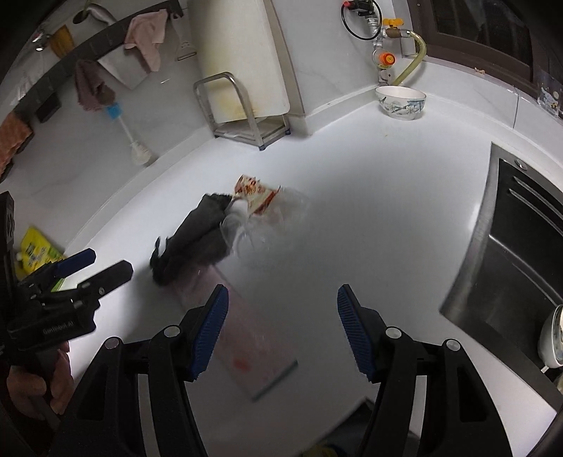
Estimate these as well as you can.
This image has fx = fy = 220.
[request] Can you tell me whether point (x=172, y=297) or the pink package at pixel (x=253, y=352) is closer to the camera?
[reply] The pink package at pixel (x=253, y=352).
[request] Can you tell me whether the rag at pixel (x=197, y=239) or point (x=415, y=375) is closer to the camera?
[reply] Point (x=415, y=375).
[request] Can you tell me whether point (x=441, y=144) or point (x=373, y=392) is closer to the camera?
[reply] Point (x=373, y=392).
